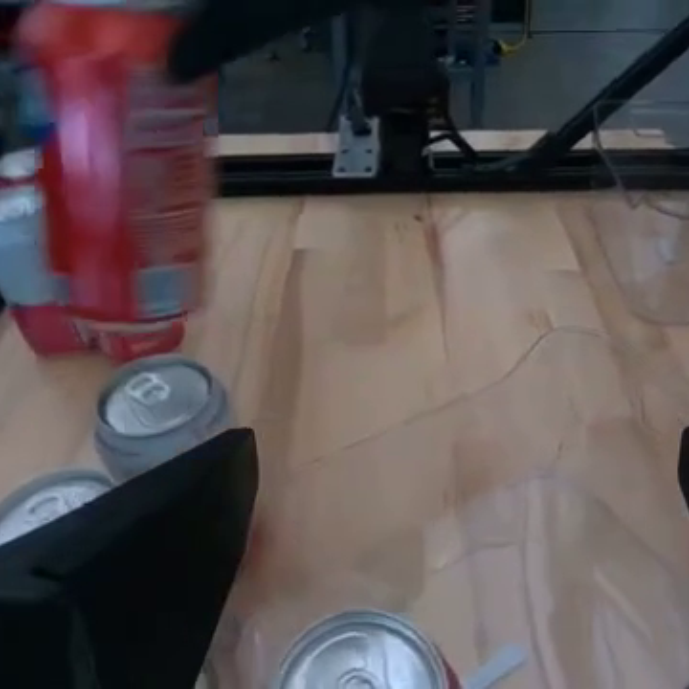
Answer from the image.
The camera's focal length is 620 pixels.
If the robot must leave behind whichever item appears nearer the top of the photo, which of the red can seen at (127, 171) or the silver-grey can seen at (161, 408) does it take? the silver-grey can
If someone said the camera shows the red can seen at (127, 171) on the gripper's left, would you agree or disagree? agree
